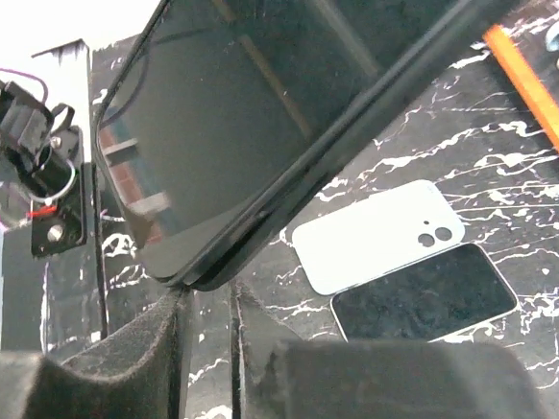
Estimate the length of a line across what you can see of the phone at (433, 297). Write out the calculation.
Real size: about 14.9 cm
Endpoints: (342, 332), (500, 273)
Size in pixels = sqrt((500 - 342)^2 + (332 - 273)^2) = 169 px
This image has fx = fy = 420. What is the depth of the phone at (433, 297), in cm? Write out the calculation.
Depth = focal length * real size / size in pixels = 420 * 14.9 / 169 = 37.0 cm
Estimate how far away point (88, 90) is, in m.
0.62
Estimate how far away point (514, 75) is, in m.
0.44
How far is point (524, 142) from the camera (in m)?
0.42
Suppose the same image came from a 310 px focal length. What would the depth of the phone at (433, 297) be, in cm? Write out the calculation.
Depth = focal length * real size / size in pixels = 310 * 14.9 / 169 = 27.3 cm
